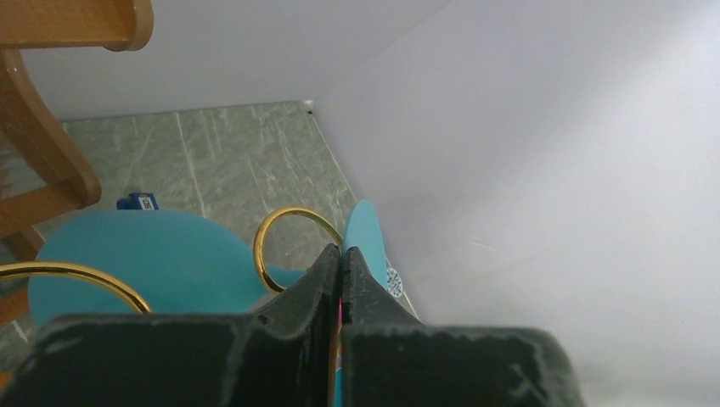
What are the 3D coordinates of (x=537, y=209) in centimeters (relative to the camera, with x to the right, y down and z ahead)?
(34.8, 0.8, 71.3)

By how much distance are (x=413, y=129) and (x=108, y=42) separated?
652 mm

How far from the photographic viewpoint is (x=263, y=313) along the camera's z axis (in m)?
0.079

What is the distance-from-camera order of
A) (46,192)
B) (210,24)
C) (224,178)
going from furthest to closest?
(224,178) > (210,24) > (46,192)

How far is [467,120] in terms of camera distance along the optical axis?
0.723 meters

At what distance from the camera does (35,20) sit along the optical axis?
14.8 centimetres

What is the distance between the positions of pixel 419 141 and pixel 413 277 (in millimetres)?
328

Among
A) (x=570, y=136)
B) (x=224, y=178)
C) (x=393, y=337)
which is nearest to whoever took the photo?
(x=393, y=337)

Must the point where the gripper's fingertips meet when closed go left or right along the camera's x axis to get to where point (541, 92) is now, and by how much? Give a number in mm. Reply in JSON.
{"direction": "right", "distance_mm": 333}

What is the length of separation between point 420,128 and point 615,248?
0.432 meters

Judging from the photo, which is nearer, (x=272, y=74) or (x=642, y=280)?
(x=272, y=74)

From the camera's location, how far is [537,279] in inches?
29.57

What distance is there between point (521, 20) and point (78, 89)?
26.10 inches

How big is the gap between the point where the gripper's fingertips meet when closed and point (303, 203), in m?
0.546

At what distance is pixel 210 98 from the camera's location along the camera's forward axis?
570 millimetres

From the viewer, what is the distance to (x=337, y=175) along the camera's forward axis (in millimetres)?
811

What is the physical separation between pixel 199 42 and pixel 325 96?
17.71 inches

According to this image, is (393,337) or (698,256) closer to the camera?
(393,337)

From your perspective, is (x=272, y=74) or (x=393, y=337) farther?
(x=272, y=74)

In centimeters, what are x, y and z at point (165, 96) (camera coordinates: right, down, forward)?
(-26.1, -14.9, 49.3)

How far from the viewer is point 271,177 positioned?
644mm

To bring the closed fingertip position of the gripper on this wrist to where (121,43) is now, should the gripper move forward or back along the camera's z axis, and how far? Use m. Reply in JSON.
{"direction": "forward", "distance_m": 0.031}

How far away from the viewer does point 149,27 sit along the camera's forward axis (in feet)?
0.602

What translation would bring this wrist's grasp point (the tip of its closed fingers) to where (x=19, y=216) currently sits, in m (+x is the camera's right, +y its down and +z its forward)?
(-0.207, -0.011, 0.077)

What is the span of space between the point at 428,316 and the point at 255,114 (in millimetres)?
609

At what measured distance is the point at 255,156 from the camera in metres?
0.635

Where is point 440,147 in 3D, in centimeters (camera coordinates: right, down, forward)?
(16.9, -12.2, 76.2)
